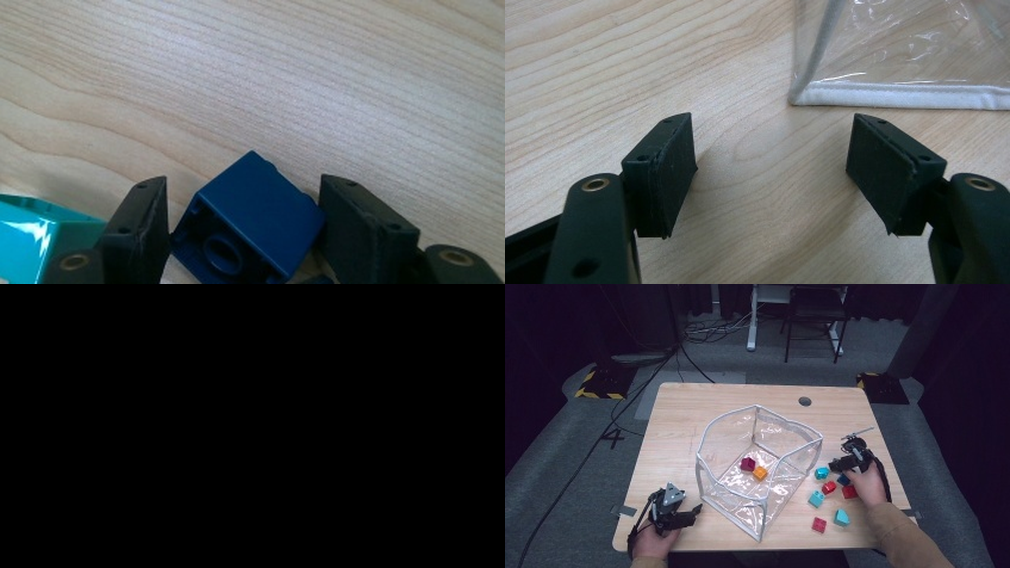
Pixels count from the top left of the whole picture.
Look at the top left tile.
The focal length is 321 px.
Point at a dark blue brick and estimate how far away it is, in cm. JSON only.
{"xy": [249, 228], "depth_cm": 7.7}
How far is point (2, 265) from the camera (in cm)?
8.3
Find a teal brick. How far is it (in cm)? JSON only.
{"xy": [6, 239], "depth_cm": 8.4}
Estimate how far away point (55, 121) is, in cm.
12.3
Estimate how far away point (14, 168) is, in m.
0.122
